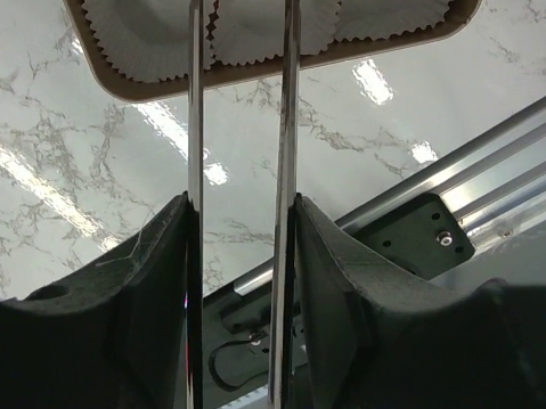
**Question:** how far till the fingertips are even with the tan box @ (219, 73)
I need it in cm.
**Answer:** 9.8 centimeters

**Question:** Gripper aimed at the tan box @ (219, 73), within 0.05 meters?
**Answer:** yes

